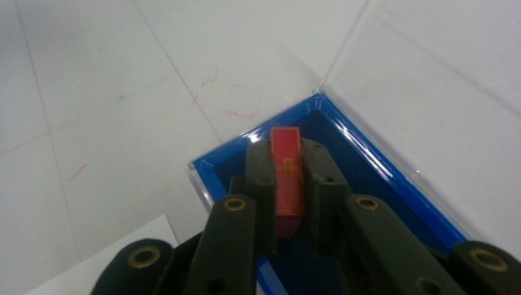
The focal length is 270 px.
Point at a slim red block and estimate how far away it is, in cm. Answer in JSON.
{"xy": [286, 178], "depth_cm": 9.2}
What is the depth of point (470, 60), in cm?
18.2
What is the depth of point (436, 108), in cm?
16.4
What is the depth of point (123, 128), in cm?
17.0
